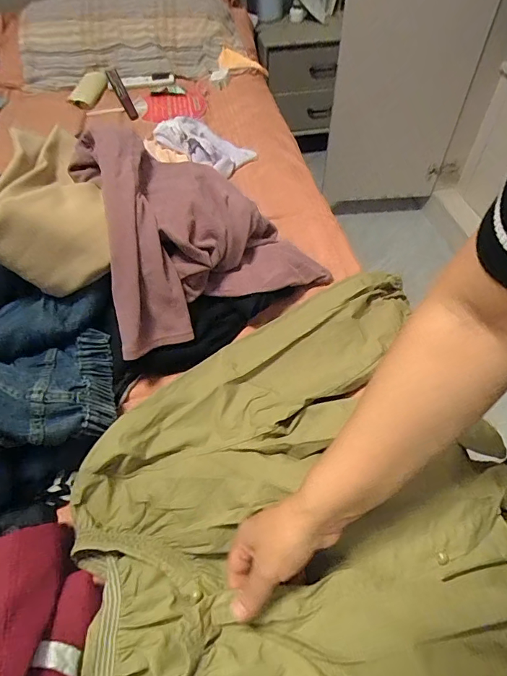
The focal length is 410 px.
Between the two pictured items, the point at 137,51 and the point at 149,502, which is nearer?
the point at 149,502

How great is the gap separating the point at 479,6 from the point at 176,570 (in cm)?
151.3

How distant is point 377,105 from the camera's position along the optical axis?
1233 millimetres

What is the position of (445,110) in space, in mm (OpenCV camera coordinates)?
(615, -731, 1321)

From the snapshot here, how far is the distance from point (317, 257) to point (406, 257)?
2.835 feet

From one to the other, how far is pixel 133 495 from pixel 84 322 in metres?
0.231

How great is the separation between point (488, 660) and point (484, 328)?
11.03 inches

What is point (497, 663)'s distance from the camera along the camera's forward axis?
343mm

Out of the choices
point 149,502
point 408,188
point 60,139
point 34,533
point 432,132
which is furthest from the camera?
point 408,188

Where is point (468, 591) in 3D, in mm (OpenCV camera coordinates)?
(196, 231, 376)

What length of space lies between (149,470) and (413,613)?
0.306 metres

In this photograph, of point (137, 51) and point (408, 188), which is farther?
point (408, 188)

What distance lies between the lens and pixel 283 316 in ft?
2.066

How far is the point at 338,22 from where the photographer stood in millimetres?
1735

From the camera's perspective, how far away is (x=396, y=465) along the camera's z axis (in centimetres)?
32.1

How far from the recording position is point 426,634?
13.55 inches

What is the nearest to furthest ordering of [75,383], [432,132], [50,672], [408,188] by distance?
[50,672] → [75,383] → [432,132] → [408,188]

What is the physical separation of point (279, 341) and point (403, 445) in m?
0.281

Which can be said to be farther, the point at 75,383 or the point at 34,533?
the point at 75,383

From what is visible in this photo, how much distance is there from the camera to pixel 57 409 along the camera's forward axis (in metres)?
0.446

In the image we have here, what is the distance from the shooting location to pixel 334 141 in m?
1.295

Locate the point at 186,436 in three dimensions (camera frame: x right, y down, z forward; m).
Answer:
(-0.083, 0.122, 0.509)

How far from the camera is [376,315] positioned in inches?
24.96
